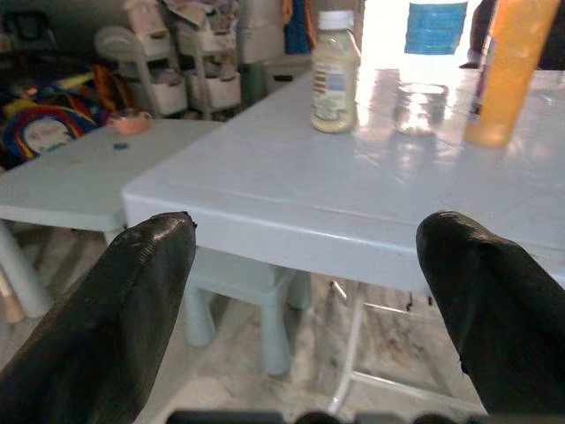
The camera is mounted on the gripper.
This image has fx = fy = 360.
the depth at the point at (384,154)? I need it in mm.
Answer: 405 millimetres from the camera.
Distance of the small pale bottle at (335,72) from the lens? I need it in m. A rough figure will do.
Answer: Around 0.42 metres.
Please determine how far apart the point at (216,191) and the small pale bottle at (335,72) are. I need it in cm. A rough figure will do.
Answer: approx 21 centimetres
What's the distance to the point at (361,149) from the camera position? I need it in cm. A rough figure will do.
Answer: About 42 centimetres.
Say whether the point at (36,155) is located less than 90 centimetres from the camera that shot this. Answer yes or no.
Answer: No
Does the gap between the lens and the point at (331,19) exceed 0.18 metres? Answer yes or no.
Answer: Yes
